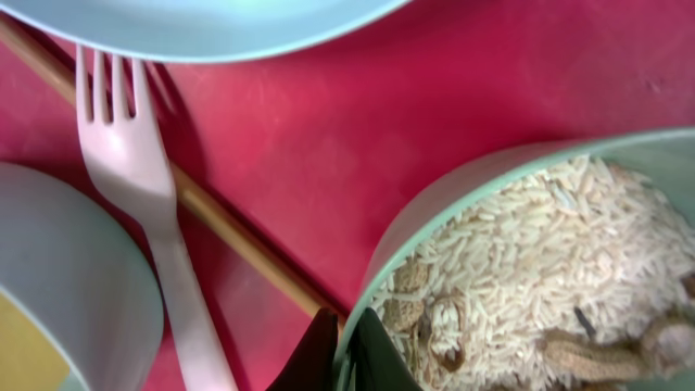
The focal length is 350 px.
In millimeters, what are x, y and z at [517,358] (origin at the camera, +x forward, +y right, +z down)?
(113, 56, 53)

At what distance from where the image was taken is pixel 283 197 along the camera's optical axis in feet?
0.368

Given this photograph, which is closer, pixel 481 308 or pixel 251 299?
pixel 481 308

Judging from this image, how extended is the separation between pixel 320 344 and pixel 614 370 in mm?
100

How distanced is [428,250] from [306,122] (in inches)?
2.01

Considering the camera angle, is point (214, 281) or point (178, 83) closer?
point (178, 83)

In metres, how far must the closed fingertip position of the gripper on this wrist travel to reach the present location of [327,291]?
0.030

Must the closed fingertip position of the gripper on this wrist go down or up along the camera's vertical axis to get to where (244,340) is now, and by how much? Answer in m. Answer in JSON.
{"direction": "down", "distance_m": 0.022}

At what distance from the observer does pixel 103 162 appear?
0.337 feet

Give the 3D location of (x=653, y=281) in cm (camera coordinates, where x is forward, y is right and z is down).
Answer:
(10.0, 8.8, 2.5)

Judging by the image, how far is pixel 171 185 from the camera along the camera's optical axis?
105 millimetres

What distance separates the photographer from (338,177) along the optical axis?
10.8 cm

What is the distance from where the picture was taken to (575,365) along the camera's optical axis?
11.1cm

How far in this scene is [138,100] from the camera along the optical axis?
0.320 ft

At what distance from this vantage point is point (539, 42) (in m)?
0.088

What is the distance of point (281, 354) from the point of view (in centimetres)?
13.8

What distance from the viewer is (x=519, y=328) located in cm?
11.0

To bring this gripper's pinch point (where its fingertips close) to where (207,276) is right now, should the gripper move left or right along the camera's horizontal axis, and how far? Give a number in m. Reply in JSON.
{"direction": "left", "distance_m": 0.049}

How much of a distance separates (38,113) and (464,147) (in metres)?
0.132

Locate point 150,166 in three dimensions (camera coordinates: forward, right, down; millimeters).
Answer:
(102, -56, -8)

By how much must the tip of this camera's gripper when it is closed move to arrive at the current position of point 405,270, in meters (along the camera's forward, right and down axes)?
(0.009, 0.018, -0.012)

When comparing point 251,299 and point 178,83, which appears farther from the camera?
point 251,299

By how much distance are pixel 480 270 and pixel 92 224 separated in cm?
11.7

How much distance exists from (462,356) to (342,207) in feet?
0.199

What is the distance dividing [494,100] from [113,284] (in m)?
0.120
